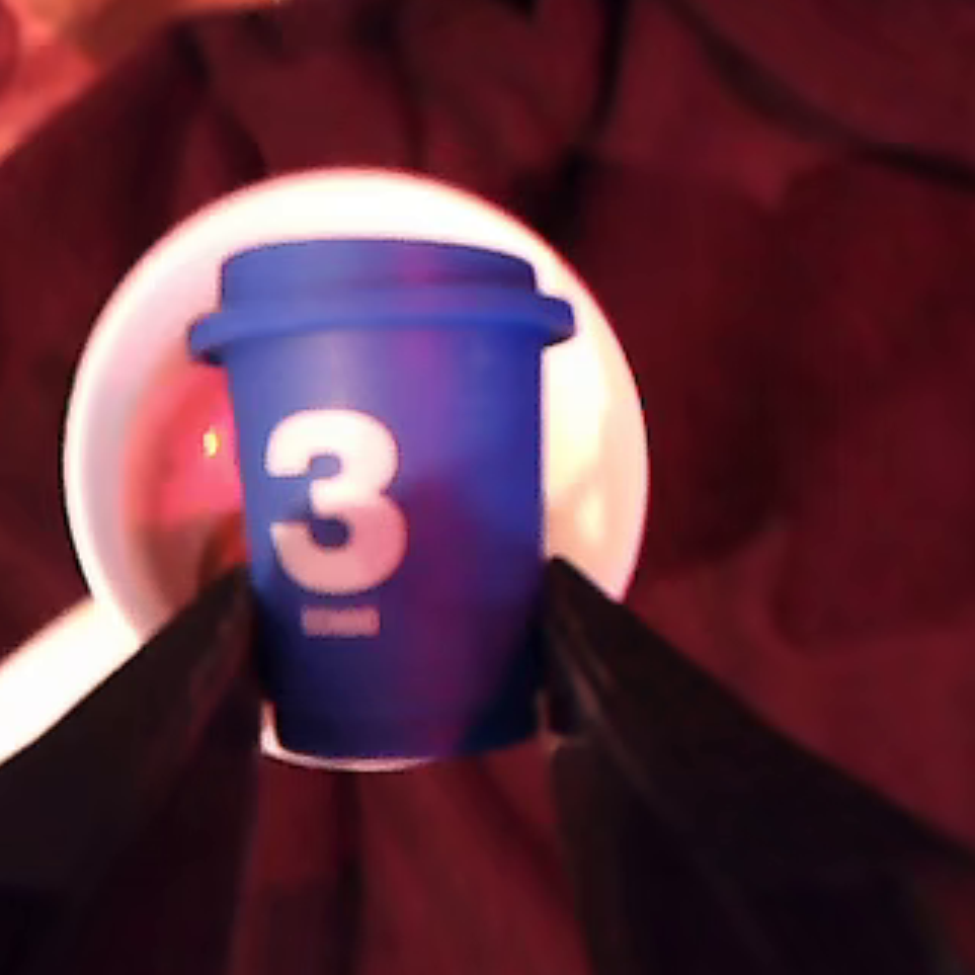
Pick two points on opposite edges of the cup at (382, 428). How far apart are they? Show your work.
Real size ≈ 4.2 cm
Edges: (382, 241), (382, 757)
Size in the image = 757 − 241 = 516 px
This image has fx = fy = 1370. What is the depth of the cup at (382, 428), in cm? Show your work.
Depth = focal length × real size ÷ size in the image = 1370 × 4.2 ÷ 516 = 11.2 cm
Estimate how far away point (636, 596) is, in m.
0.263
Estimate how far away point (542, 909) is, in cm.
24.5
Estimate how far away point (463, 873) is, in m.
0.248
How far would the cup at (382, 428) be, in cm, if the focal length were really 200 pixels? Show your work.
Depth = focal length × real size ÷ size in the image = 200 × 4.2 ÷ 516 = 1.6 cm
